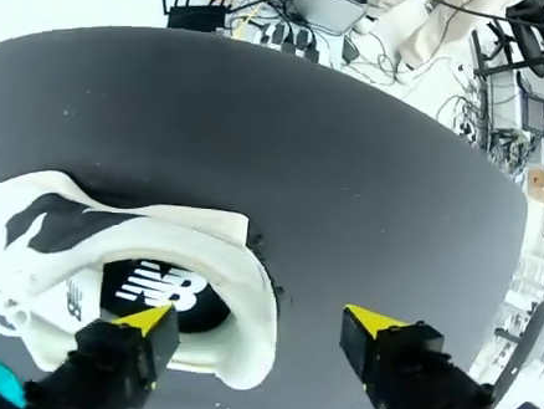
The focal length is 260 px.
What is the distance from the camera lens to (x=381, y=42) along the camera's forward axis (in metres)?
0.993

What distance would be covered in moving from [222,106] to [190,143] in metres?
0.037

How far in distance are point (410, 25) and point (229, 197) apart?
149.9 centimetres

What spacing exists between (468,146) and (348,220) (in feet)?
0.666

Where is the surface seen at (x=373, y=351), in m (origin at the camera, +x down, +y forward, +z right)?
(0.049, 0.074, 0.035)

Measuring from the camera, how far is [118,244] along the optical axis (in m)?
0.111

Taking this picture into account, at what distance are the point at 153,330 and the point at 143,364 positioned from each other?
0.013 meters

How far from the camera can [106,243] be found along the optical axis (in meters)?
0.109

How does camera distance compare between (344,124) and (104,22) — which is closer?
(344,124)

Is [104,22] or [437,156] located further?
[104,22]

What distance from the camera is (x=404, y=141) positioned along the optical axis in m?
0.225

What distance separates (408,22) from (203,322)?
1.578m

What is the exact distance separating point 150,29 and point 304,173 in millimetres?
177

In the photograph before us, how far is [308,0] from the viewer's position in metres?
0.661

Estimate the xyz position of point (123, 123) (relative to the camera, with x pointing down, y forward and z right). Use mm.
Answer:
(-63, 169, -111)

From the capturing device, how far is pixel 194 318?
6.34 inches

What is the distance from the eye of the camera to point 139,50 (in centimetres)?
16.2

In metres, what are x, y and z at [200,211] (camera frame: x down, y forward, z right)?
(0.005, 0.184, -0.051)

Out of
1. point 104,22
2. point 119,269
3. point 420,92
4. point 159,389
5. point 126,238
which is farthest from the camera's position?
point 420,92

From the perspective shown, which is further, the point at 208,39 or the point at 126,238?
the point at 208,39

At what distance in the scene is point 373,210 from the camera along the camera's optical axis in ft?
0.742

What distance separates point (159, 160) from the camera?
0.180 metres

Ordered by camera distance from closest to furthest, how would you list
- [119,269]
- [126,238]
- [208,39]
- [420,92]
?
[126,238], [119,269], [208,39], [420,92]
